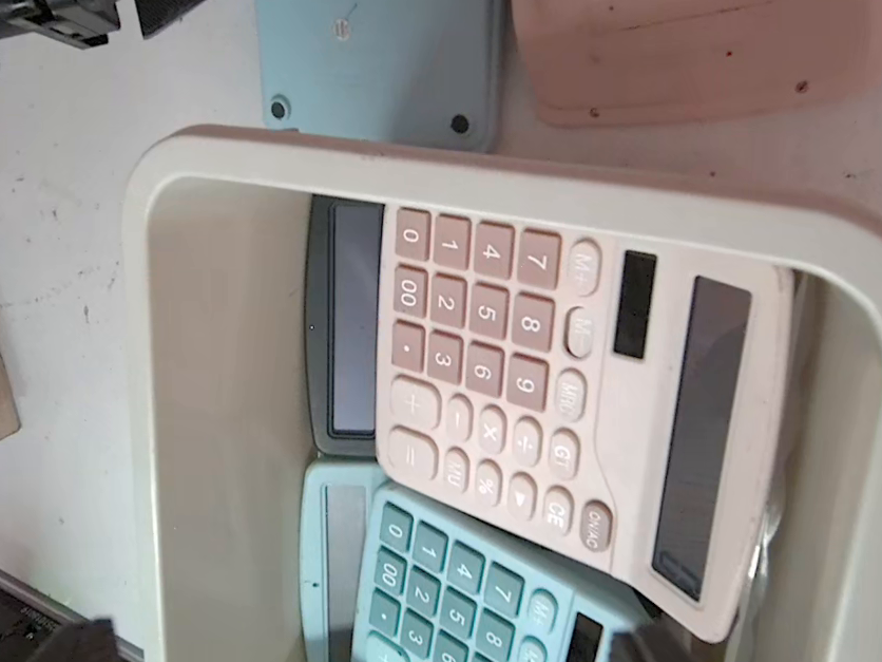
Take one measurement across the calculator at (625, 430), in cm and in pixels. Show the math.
Physical size: about 14.4 cm
Opposite edges: (376, 387), (775, 456)
Size in pixels = sqrt((775 - 376)^2 + (456 - 387)^2) = 405 px
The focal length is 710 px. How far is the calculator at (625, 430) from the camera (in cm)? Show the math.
Distance = focal length * physical size / size in pixels = 710 * 14.4 / 405 = 25.2 cm
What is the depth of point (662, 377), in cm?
22.8
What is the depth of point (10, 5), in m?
0.244
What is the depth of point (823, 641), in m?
0.160
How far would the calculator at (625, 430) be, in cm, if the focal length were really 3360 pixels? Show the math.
Distance = focal length * physical size / size in pixels = 3360 * 14.4 / 405 = 119.5 cm
